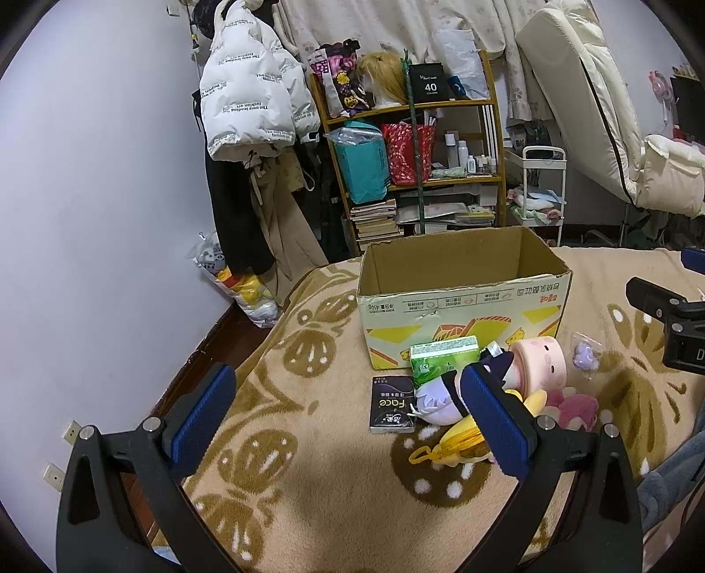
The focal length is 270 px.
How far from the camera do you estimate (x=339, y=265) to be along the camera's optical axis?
622 mm

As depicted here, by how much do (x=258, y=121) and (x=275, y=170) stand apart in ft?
1.100

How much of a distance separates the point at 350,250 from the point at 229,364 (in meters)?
0.749

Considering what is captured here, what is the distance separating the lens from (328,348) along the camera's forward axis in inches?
15.96

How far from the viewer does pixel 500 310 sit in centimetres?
25.8

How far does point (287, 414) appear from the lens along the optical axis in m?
0.323

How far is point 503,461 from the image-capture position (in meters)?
0.063

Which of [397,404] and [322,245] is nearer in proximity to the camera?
[397,404]

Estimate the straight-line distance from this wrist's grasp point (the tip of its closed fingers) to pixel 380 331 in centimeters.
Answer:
16.7

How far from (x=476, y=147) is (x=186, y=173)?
4.309 ft

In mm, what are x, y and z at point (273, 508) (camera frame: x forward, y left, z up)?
(207, 78, -232)

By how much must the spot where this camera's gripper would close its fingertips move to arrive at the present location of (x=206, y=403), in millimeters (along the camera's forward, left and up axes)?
(-52, 49, -5)

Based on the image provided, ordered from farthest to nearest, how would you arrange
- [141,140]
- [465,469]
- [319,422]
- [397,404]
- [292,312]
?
[141,140] > [292,312] > [319,422] > [397,404] > [465,469]

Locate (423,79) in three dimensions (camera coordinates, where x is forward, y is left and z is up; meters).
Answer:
(0.768, -0.279, 0.778)

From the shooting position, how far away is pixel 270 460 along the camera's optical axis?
0.264 metres

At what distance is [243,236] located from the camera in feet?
3.119

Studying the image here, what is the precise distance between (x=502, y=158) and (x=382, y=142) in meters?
0.483

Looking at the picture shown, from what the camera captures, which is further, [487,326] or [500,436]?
[487,326]

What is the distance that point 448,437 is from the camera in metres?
0.194

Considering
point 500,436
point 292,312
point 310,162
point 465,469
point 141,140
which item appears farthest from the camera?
point 310,162

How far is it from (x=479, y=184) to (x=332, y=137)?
0.640 m

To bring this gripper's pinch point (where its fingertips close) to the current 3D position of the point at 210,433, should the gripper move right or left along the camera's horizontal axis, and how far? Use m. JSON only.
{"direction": "left", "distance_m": 0.049}

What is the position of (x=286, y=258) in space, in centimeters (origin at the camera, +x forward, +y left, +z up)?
(114.3, 26.6, 12.4)

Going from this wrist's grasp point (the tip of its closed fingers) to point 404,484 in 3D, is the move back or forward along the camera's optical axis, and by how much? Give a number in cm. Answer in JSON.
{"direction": "forward", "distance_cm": 7.9}

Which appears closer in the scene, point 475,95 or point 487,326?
point 487,326

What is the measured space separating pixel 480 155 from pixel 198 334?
152.7 centimetres

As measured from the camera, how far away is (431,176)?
1.005 m
